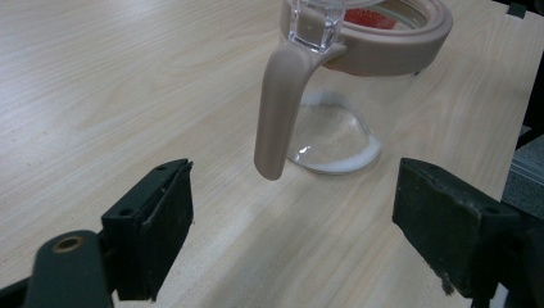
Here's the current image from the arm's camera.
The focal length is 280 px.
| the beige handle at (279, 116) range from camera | 11.6 centimeters. |
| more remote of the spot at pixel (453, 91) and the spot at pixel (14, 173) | The spot at pixel (453, 91). |
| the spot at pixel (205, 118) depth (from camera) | 20.1 centimeters. |
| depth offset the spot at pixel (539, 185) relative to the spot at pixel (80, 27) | 74.7 centimeters. |
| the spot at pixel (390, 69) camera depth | 11.8 centimeters. |
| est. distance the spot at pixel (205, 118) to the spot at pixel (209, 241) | 9.3 centimeters. |
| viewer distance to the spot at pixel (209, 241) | 14.4 centimeters. |
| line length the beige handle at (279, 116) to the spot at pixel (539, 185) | 133.0 centimeters. |
